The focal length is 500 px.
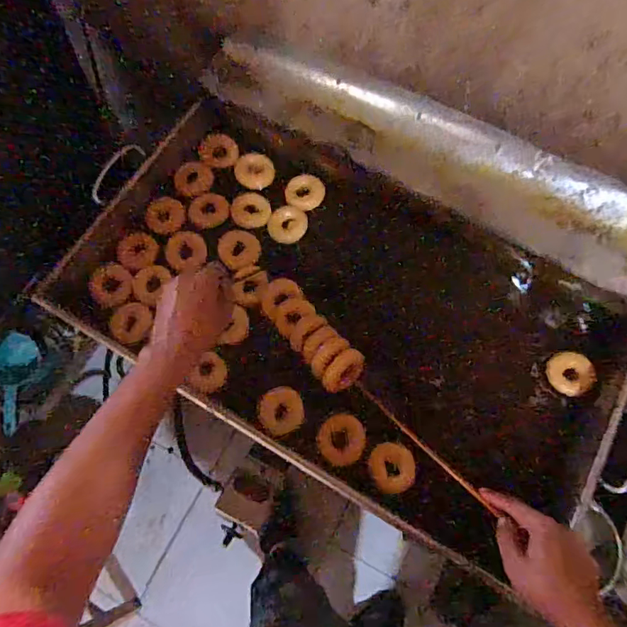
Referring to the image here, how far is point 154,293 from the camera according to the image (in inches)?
32.65

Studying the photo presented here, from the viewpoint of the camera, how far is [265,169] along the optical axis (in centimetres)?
91.6

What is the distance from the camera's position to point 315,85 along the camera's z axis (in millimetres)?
840

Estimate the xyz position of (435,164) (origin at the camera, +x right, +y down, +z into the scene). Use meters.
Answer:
(0.206, -0.252, 0.833)

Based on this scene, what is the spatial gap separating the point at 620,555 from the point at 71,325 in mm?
865

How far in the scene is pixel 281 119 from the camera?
882 millimetres

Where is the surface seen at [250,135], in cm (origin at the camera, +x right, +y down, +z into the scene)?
(-11.7, -33.1, 91.1)

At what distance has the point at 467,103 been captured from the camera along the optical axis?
2.522ft

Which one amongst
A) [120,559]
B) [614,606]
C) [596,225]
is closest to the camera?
[614,606]

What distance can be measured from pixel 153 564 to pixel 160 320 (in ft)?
3.136

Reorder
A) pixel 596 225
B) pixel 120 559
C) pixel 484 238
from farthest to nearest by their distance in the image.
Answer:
pixel 120 559, pixel 484 238, pixel 596 225

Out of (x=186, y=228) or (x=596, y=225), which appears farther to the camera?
(x=186, y=228)

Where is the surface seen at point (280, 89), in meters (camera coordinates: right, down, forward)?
(-0.058, -0.394, 0.862)

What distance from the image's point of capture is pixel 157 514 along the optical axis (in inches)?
57.00

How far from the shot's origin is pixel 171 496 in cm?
147.3

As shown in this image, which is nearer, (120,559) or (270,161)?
(270,161)

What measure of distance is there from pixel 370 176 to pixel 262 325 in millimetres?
325

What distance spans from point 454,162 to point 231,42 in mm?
437

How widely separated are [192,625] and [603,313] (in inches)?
53.13

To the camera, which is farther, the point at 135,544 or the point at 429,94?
the point at 135,544

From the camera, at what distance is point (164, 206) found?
87.8 centimetres

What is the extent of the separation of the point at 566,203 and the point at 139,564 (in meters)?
1.401

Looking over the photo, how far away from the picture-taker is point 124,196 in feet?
2.780
